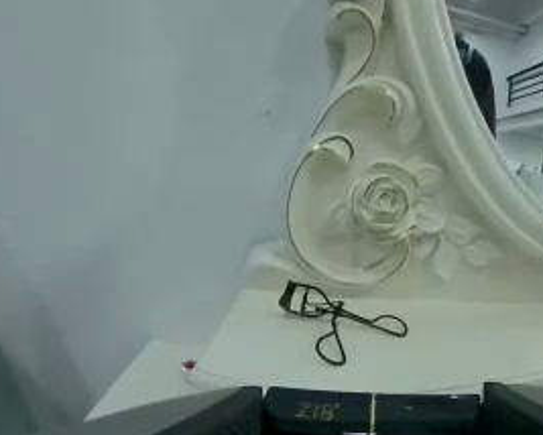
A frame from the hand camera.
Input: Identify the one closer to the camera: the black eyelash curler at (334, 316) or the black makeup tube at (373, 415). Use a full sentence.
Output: The nearer to the camera, of the black eyelash curler at (334, 316) and the black makeup tube at (373, 415), is the black makeup tube.
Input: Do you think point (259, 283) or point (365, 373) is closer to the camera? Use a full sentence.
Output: Of point (259, 283) and point (365, 373), the lower depth value goes to point (365, 373).
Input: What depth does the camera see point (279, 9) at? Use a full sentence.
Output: Seen from the camera, point (279, 9) lies at a depth of 0.283 meters.
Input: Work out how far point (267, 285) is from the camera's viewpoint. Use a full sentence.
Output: By my estimate, point (267, 285) is 0.290 meters from the camera.
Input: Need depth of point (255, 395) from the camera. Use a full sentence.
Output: Point (255, 395) is at a depth of 0.094 meters.
